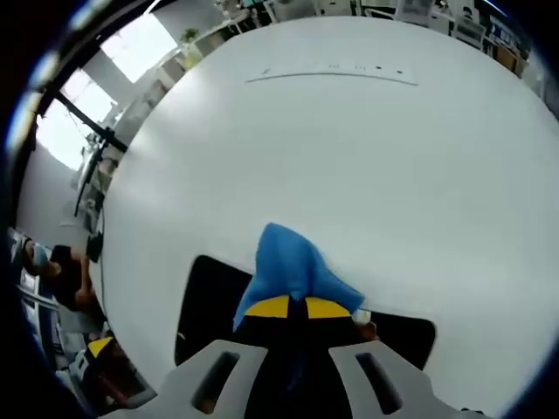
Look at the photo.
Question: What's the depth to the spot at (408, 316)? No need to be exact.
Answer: 10 centimetres, roughly.

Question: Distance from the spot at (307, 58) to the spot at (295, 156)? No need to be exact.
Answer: About 26 centimetres.

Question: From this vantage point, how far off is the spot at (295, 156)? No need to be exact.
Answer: 18 centimetres.

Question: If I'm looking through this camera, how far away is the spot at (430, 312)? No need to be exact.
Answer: 10 centimetres or so.

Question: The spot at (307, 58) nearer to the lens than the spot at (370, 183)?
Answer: no

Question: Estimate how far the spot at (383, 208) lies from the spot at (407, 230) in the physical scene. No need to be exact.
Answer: Roughly 3 centimetres.

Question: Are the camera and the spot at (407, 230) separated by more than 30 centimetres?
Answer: no

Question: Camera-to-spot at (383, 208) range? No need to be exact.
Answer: Roughly 14 centimetres from the viewpoint.

